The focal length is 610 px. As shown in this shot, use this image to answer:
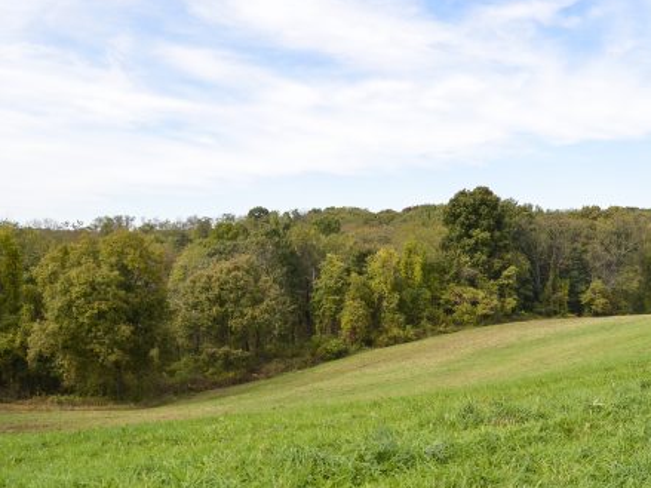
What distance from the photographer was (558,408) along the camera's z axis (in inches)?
316

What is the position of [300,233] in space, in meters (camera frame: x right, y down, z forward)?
(-2.66, -1.06, 64.56)

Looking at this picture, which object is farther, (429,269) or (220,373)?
(429,269)

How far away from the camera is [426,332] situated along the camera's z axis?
5563cm

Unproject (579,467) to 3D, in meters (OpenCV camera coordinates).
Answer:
(2.12, 1.87, 5.08)

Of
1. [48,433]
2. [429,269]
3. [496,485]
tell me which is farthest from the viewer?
[429,269]

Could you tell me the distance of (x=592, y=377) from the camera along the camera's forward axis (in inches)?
540

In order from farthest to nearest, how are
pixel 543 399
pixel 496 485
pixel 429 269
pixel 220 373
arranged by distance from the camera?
pixel 429 269 → pixel 220 373 → pixel 543 399 → pixel 496 485

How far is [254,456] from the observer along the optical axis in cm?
619

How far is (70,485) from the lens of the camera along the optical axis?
18.3ft

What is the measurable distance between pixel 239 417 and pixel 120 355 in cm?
2532

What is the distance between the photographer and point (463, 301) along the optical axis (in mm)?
57151

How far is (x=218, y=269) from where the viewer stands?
48003mm

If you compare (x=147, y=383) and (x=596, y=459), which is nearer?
(x=596, y=459)

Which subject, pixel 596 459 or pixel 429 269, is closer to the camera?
pixel 596 459

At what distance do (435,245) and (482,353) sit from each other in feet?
75.0

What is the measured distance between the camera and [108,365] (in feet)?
118

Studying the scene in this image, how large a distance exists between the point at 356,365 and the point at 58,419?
23.5 meters

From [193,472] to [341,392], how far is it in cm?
2456

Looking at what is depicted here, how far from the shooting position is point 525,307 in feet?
207

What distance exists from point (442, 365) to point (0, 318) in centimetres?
3063

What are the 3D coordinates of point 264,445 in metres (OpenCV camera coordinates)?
(-0.70, 2.33, 7.00)

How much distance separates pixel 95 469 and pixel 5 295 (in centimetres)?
4183
